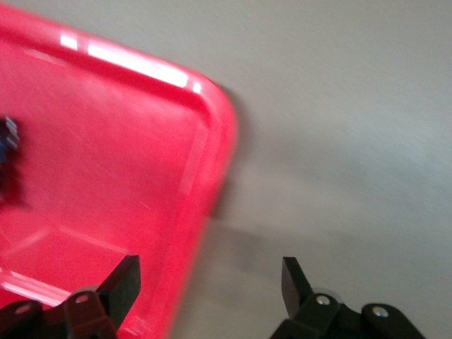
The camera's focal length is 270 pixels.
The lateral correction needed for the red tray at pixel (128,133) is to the left.
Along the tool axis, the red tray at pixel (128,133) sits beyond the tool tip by 2 in.
